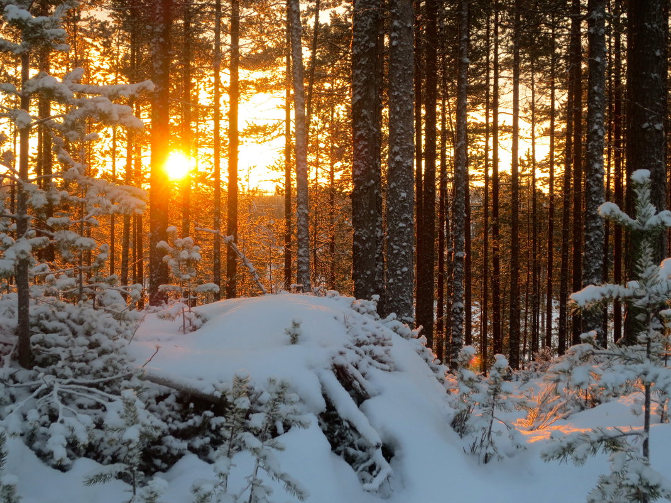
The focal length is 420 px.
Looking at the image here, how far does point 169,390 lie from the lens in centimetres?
362

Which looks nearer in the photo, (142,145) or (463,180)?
(463,180)

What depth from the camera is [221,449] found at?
2.71m

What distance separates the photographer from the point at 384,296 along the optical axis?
11281mm

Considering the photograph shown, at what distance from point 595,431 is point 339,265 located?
1904cm

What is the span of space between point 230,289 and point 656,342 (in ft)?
43.4

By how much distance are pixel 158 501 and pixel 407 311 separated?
6.88m

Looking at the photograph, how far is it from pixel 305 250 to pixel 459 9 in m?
9.38

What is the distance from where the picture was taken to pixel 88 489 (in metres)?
2.72

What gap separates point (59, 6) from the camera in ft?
11.8

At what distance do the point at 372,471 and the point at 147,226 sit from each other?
24.4m

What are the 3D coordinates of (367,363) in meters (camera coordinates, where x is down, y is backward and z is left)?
(1.32, -5.00, -0.37)

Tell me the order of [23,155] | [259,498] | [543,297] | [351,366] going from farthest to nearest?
1. [543,297]
2. [351,366]
3. [23,155]
4. [259,498]

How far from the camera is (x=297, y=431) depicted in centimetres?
355

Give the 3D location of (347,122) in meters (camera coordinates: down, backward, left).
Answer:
(-5.13, -16.81, -0.46)

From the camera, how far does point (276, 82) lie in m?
18.4

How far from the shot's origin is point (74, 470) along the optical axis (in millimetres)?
2869

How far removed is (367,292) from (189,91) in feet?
42.1

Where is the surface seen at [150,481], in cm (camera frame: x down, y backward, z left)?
(126, -231, 101)

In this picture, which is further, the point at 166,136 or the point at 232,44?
the point at 232,44

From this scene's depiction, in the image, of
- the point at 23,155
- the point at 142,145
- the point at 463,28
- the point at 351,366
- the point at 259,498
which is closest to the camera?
the point at 259,498

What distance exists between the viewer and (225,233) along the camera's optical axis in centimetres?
1853

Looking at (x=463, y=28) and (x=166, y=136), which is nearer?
(x=166, y=136)
